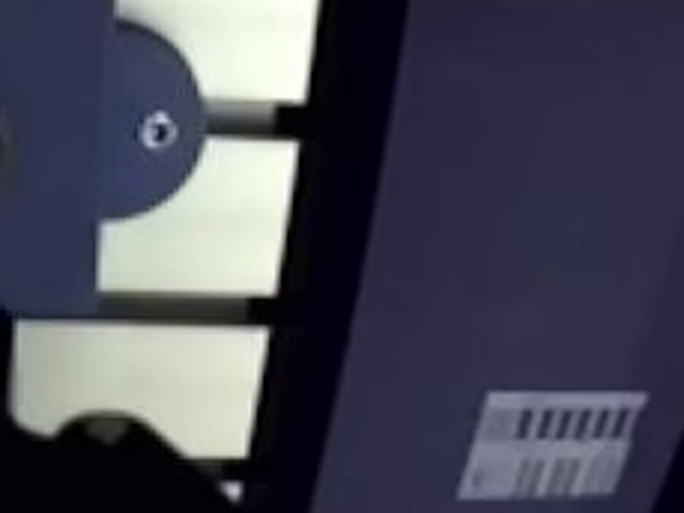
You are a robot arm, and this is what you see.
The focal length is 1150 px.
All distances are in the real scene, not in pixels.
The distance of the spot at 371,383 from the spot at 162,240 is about 67 mm.
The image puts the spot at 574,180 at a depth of 278 mm.
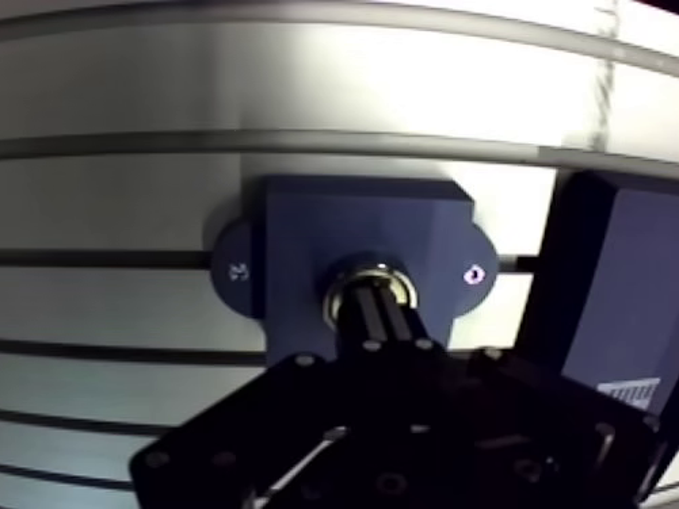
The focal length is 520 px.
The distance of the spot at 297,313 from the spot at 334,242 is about 31 mm.
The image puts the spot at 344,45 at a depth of 178 mm.
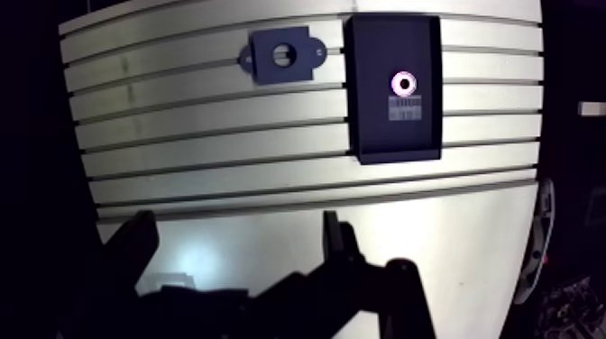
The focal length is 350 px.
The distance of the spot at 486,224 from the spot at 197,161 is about 497 mm.
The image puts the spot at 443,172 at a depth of 520 mm.
